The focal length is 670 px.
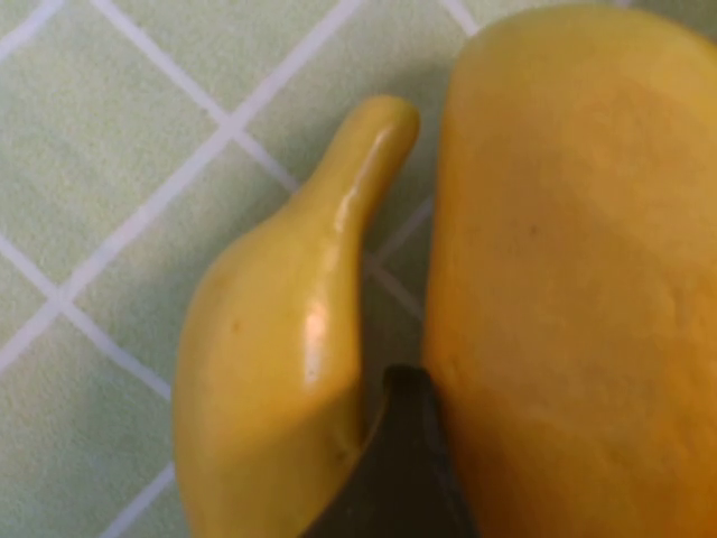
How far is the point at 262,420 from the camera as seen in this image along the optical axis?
10.6 centimetres

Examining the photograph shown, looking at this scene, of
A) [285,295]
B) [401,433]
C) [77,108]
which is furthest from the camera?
[77,108]

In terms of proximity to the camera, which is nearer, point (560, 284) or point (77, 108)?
point (560, 284)

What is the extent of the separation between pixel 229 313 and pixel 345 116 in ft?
0.164

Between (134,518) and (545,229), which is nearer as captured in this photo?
(545,229)

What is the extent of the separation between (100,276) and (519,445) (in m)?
0.087

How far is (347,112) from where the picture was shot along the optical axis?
135 millimetres

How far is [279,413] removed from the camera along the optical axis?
0.106 meters

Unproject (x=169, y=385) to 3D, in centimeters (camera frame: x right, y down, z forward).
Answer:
(-3.7, 2.2, 13.7)

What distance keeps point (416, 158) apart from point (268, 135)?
0.030 metres

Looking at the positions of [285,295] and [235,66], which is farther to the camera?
[235,66]

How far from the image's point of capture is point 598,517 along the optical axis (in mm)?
88

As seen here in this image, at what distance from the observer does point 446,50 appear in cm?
13.6

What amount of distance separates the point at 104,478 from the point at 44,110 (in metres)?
0.074

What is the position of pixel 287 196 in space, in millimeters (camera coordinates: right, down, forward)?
(-13, -16, 136)

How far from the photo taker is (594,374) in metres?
0.089

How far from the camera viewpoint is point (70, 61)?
0.432 feet

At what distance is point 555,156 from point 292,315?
0.046 metres

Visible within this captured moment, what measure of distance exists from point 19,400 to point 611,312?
112 mm

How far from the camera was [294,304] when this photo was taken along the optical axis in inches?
4.25

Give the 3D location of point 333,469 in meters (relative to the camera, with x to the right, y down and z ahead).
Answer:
(-0.003, 0.030, 0.108)

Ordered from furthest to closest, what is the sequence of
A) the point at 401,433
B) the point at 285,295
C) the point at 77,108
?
the point at 77,108 → the point at 285,295 → the point at 401,433

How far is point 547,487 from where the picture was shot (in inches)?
3.59
